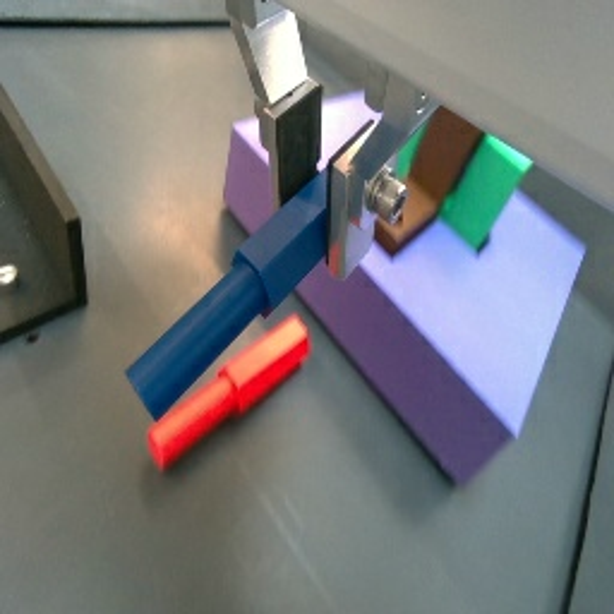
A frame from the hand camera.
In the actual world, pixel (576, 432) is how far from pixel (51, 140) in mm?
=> 440 mm
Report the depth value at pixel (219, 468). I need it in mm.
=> 192 mm
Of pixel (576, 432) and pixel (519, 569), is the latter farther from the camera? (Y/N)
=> N
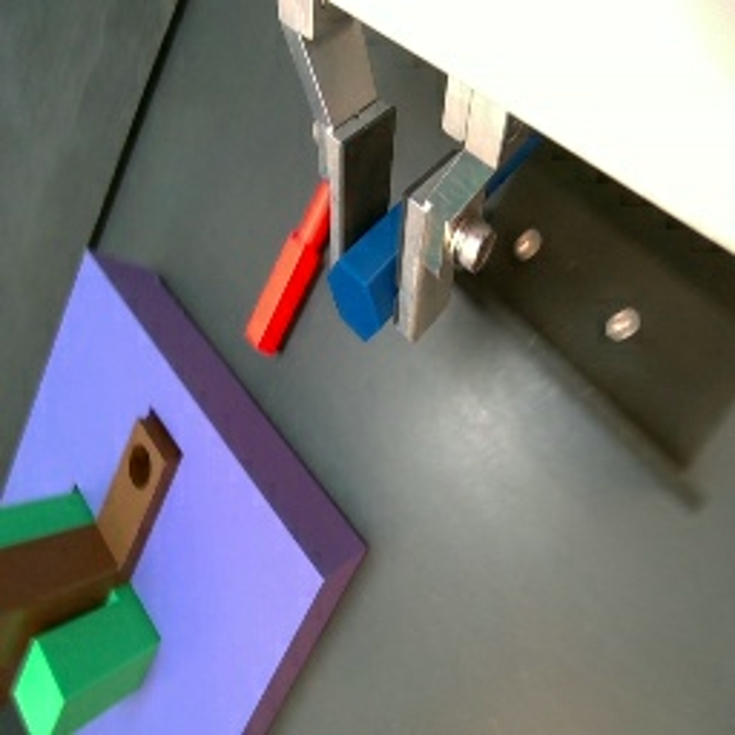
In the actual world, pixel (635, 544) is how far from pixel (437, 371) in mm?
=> 110 mm
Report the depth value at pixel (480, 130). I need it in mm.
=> 101 mm
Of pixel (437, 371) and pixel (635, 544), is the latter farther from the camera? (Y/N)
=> N
